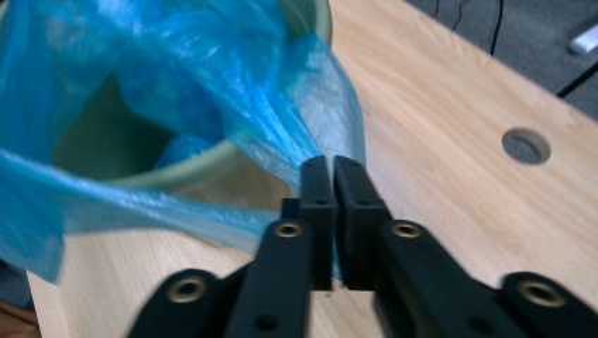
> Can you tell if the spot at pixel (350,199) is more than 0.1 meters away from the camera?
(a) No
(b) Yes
a
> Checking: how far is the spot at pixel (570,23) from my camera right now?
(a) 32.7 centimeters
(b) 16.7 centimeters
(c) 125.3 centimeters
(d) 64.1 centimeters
c
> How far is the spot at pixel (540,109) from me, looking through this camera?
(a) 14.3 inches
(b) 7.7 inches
a
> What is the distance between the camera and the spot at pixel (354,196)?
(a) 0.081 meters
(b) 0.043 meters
a
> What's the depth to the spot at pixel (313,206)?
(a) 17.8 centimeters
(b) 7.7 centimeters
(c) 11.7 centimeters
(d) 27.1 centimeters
b
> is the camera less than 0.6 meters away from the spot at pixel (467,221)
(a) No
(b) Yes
b
